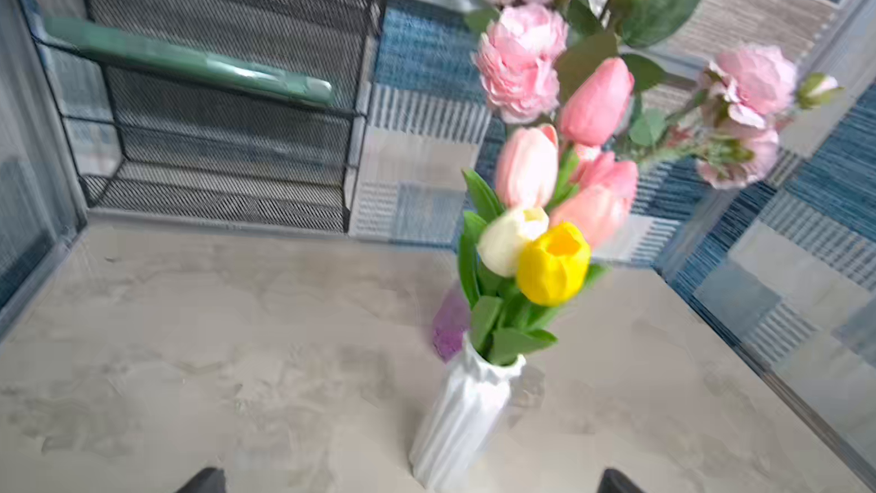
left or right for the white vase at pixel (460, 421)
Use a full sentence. In this image, the white vase at pixel (460, 421) sits on the gripper's right.
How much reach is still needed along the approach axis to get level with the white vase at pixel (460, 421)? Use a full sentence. The axial distance from the jaws to the white vase at pixel (460, 421) is 0.175 m.
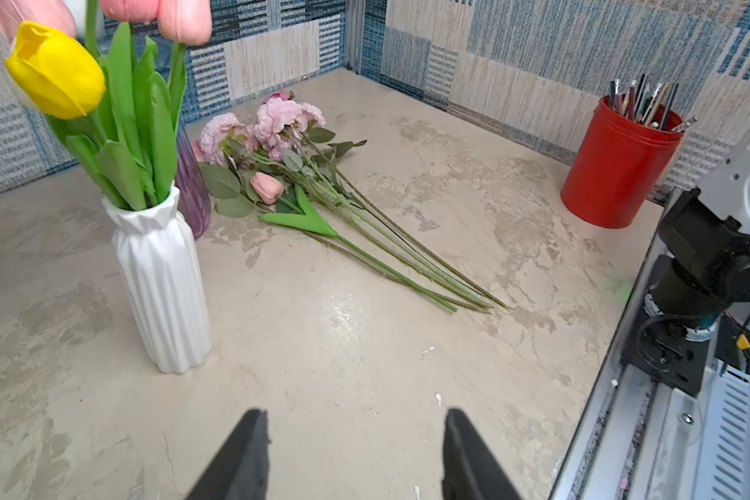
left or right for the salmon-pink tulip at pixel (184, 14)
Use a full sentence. In this image, the salmon-pink tulip at pixel (184, 14) sits on the gripper's left.
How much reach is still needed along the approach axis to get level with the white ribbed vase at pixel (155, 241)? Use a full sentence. The axial distance from the jaws to the white ribbed vase at pixel (155, 241) is 0.205 m.
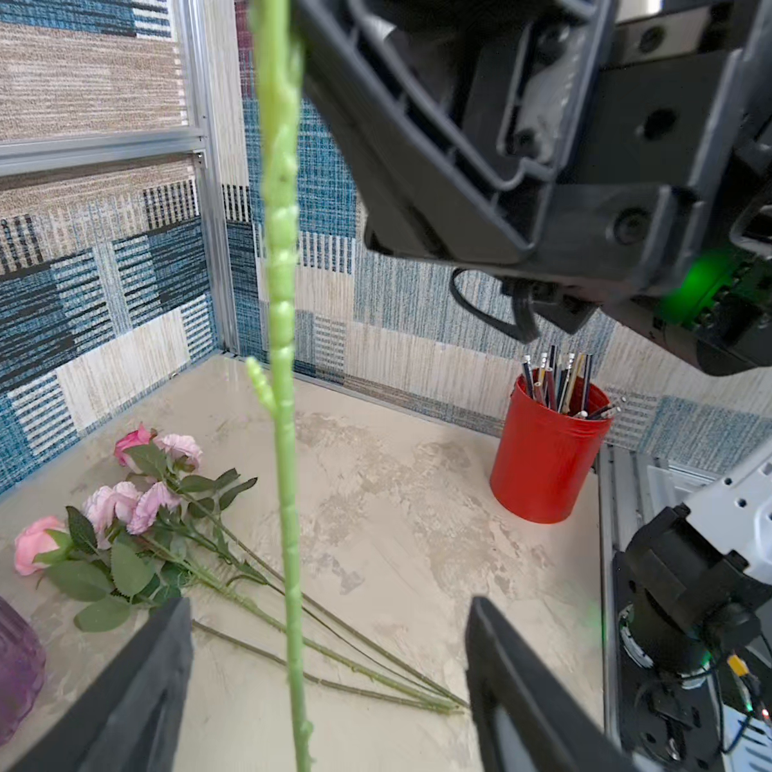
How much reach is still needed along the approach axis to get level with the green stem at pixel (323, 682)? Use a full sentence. The axial distance from the jaws to the green stem at pixel (323, 682) is 0.171 m.
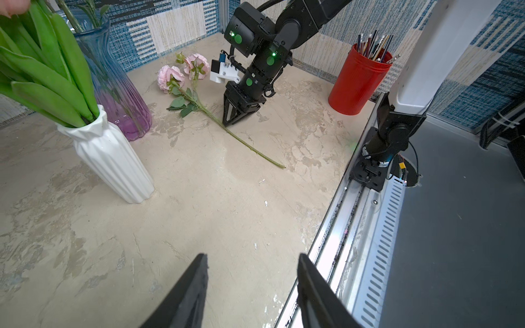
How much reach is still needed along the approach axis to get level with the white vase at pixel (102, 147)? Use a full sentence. The axial distance from the jaws to the white vase at pixel (102, 147) is 0.161 m.
